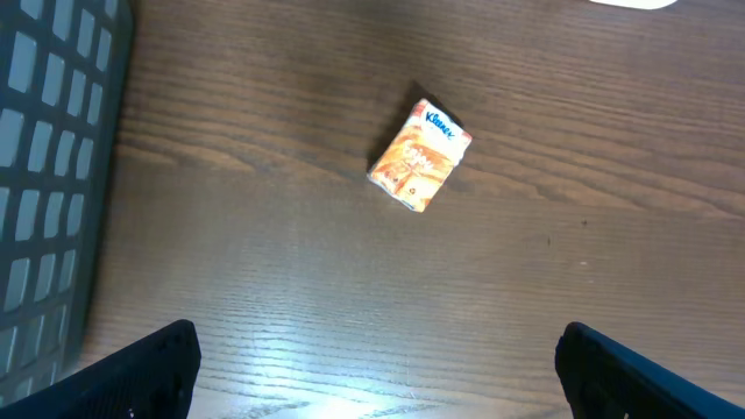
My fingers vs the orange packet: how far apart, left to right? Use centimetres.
That's 3.6 cm to the right.

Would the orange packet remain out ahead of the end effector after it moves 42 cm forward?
No.

